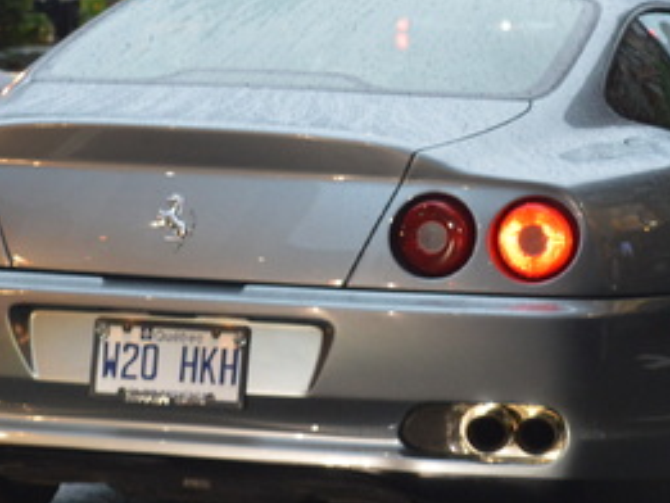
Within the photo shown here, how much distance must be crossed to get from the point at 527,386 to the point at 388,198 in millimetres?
465

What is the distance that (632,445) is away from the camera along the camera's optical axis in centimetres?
587

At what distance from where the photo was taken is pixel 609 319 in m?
5.79

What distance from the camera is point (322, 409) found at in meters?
5.70

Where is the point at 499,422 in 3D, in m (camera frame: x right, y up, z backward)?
(0.33, -0.34, -5.72)

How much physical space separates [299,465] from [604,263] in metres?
0.74

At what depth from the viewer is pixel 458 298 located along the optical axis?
5704 millimetres

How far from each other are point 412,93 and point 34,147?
86 cm

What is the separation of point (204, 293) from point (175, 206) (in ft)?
0.64

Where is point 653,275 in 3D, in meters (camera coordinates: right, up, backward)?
(0.66, -0.05, -5.97)

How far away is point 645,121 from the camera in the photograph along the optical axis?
662 cm

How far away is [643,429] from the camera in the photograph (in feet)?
19.3

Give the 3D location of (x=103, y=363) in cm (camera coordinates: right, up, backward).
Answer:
(-47, -23, -582)

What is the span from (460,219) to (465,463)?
484 mm

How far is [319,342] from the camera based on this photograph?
5.71 m

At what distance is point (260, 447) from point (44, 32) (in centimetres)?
2211

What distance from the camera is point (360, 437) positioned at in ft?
18.7

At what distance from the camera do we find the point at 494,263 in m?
5.73
